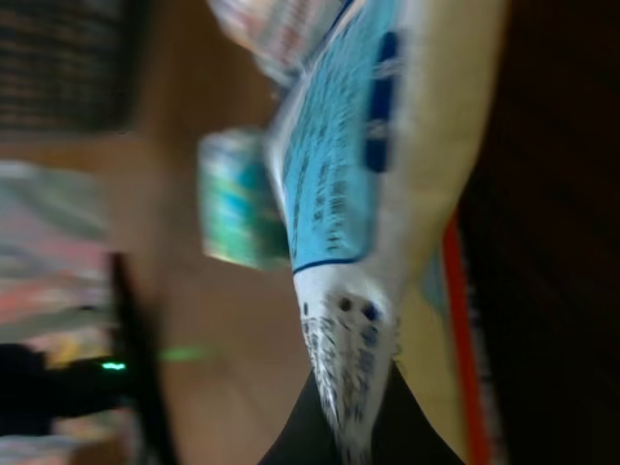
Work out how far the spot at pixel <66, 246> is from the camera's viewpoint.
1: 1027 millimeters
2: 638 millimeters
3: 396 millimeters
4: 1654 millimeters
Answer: 1
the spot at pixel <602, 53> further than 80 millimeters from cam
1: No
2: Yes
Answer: 2
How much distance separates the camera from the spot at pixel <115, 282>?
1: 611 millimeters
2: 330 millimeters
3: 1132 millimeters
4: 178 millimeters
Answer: 1
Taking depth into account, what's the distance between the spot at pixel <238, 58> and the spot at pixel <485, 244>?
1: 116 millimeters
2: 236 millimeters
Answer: 2
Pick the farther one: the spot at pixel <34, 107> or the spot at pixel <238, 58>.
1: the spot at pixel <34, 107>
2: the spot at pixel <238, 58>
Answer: 1
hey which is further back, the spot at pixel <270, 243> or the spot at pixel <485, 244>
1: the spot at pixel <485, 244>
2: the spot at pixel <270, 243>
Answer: 2
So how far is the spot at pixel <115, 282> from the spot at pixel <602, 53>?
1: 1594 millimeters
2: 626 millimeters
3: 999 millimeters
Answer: 2
